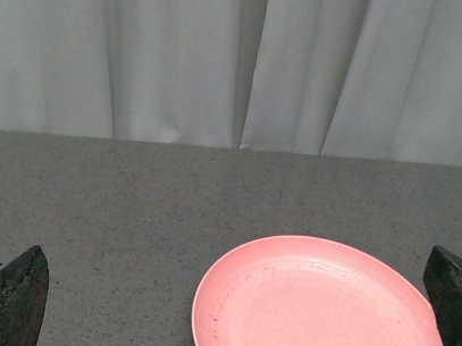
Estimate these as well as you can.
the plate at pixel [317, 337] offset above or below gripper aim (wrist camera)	down 11 in
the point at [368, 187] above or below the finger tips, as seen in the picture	above
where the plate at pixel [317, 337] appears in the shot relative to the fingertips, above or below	below
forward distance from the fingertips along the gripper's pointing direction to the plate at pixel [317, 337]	8 in
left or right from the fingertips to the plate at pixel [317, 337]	right
